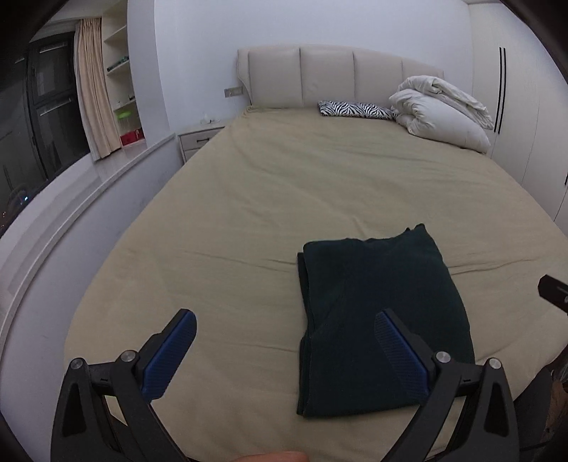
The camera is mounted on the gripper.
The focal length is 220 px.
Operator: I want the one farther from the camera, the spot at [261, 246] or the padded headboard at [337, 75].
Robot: the padded headboard at [337, 75]
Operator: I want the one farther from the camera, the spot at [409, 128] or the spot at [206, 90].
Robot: the spot at [206, 90]
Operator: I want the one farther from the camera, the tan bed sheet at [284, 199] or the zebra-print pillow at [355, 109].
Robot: the zebra-print pillow
